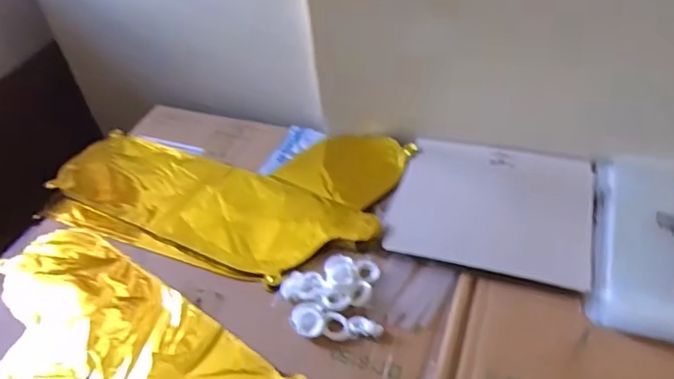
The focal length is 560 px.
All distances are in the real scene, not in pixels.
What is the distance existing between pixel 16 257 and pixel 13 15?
58.7 centimetres

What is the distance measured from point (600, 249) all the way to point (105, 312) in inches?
19.03

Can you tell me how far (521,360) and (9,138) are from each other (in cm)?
94.3

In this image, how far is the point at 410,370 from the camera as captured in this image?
48.5cm

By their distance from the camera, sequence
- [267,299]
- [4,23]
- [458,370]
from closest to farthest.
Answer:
[458,370] < [267,299] < [4,23]

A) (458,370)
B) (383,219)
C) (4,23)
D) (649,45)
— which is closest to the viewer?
(458,370)

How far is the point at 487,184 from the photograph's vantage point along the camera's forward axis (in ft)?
2.024

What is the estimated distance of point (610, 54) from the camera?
0.683 m

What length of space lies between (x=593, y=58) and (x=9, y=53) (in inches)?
37.83

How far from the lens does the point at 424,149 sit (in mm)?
676

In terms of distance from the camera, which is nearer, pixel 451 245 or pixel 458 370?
pixel 458 370

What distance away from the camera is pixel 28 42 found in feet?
3.462

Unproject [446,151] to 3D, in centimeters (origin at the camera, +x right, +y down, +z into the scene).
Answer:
(13.0, -4.5, 66.8)

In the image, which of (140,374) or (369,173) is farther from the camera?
(369,173)

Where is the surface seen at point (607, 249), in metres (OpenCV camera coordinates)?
(0.262, 0.058, 0.544)

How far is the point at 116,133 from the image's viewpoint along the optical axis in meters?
0.778

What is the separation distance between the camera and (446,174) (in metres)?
0.636

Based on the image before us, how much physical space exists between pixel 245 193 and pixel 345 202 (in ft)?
0.386

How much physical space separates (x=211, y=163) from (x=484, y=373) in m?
0.409

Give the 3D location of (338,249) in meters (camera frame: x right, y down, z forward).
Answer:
(0.002, 0.061, 0.577)

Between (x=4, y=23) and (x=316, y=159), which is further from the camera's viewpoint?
(x=4, y=23)

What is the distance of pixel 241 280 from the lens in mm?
562

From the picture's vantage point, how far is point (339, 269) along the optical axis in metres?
0.549
